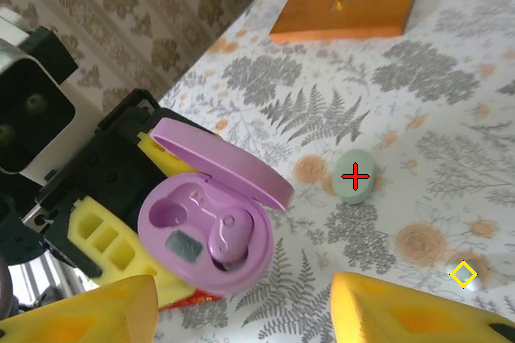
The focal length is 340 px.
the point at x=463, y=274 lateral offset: 18.6 cm right
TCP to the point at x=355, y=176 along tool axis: 24.6 cm
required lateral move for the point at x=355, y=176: Right
